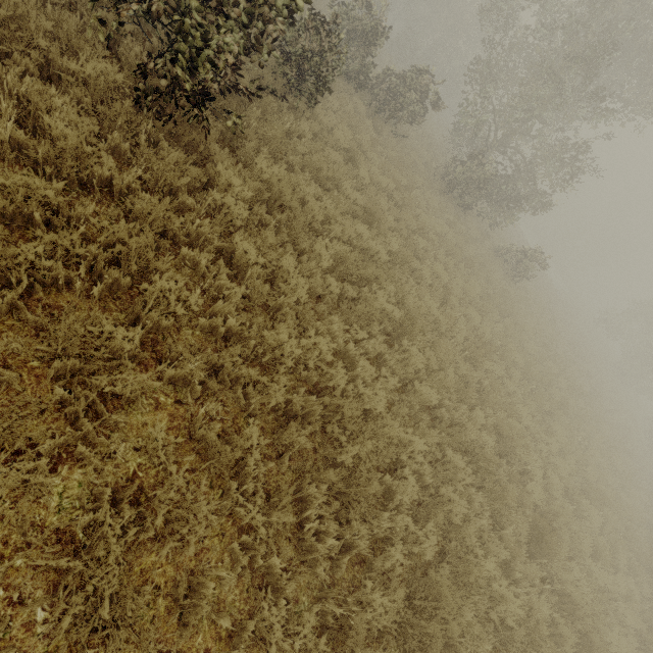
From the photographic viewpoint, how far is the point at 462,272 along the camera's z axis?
12.9 metres

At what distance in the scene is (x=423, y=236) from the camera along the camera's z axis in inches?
467

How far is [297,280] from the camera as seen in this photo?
5.27m

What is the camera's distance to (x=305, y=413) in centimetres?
454

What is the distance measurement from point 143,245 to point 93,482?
2.32m

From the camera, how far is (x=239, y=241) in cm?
470

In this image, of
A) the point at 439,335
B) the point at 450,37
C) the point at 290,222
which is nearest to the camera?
the point at 290,222

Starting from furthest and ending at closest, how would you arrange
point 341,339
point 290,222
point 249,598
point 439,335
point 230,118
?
point 439,335, point 230,118, point 290,222, point 341,339, point 249,598

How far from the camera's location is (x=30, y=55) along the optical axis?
431 cm

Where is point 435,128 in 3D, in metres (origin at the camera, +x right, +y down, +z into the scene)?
(9.20, -16.81, 27.66)

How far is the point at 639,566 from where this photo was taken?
32.2ft

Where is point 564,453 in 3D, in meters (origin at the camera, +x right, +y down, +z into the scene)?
(7.83, 4.17, 10.73)

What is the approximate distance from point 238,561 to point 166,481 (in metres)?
1.07

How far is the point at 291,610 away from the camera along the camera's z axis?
320cm

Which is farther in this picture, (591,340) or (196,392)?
(591,340)

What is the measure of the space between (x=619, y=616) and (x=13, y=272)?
1354 cm

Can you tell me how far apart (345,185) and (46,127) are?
6.11 metres

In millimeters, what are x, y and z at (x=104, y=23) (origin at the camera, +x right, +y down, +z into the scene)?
(-2982, -4065, 4387)

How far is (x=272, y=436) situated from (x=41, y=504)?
6.73 feet

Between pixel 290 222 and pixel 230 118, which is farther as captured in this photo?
pixel 230 118

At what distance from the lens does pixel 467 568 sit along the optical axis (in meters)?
4.64

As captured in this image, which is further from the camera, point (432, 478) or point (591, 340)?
point (591, 340)
